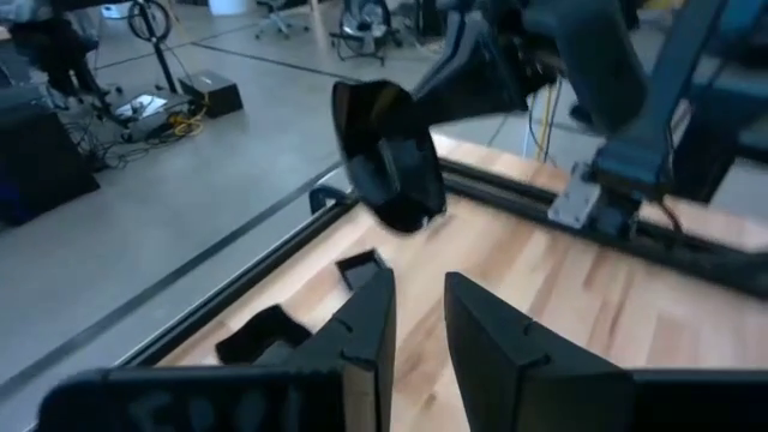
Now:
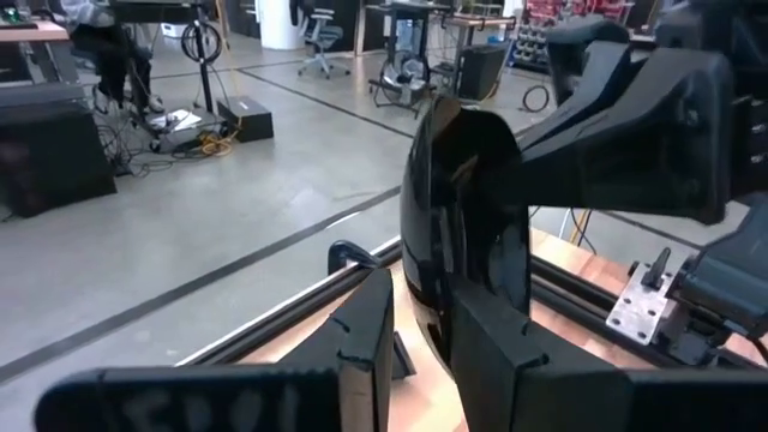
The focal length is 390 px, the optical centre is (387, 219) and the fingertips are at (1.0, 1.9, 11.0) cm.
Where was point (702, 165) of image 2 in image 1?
[503, 81]
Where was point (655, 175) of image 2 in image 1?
[493, 92]
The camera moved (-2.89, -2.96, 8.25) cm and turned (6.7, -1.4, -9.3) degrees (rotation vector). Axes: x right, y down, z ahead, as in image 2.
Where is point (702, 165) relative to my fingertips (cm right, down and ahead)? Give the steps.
Match in image 1: (503, 81)
Lens distortion: small
Without the rotation = (503, 81) rotated by (-6.7, 1.4, 9.3) degrees = (526, 150)
Shift in x = 526 - 702 = -176 px
Pixels from centre = 526 - 387 = 139 px
Depth = (focal length · move right - pixels from centre · move ahead) / shift = (390 · (-2.89) - 139 · 8.25) / (-176) = (-1127.1 - 1146.75) / (-176) = -2273.85 / (-176) = 12.9 cm
Right of the camera ≈ 10.6 cm
Down from the camera ≈ -1.9 cm
Offset = (right, down, depth) - fingertips = (10.6, -1.9, 12.9) - (1.0, 1.9, 11.0) = (9.6, -3.8, 1.9) cm
Between the fingers? no
